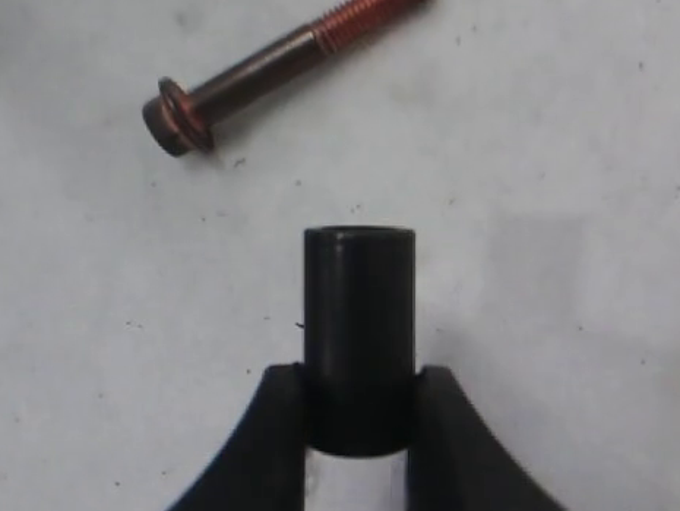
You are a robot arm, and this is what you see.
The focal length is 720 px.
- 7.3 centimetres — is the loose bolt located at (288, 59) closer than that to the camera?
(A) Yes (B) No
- (B) No
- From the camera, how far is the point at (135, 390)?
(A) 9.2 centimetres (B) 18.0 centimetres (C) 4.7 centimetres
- (B) 18.0 centimetres
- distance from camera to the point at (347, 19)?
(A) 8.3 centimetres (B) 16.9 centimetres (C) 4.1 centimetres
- (B) 16.9 centimetres
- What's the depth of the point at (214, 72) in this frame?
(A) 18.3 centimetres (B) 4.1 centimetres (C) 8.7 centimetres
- (A) 18.3 centimetres
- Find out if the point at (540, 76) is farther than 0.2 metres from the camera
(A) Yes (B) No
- (B) No
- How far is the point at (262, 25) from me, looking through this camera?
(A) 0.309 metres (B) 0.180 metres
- (B) 0.180 metres
